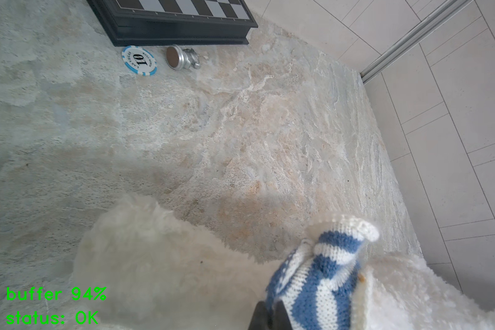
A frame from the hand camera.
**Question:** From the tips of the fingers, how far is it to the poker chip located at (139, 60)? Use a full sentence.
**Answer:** The distance separating the poker chip located at (139, 60) from the fingertips is 329 mm.

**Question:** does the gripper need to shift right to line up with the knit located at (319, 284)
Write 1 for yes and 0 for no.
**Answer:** 1

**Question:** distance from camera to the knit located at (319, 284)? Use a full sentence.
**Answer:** The knit located at (319, 284) appears at a camera distance of 104 mm.

